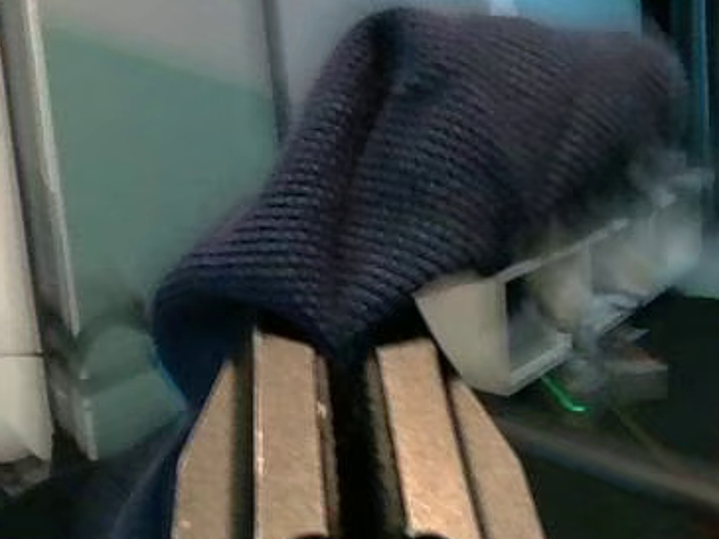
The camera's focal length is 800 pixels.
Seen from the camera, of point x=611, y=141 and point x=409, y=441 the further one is point x=611, y=141.
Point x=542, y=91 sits 9.9 cm from the camera.
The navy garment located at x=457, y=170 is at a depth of 8.9 cm.
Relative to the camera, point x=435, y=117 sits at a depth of 9.1 cm.
